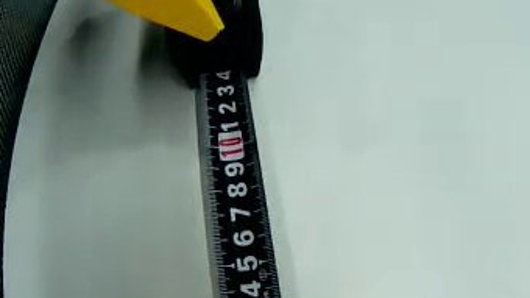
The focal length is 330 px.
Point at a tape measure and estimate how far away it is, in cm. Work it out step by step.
Pixel: (239, 231)
Opposite edges: (209, 239), (270, 229)
Span in pixels = sqrt((270 - 209)^2 + (239 - 229)^2) = 62 px
Physical span ≈ 2.5 cm
Distance = focal length * physical span / span in pixels = 330 * 2.5 / 62 = 13.3 cm
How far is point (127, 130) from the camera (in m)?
0.163
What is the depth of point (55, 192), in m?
0.154
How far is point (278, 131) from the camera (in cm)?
15.7
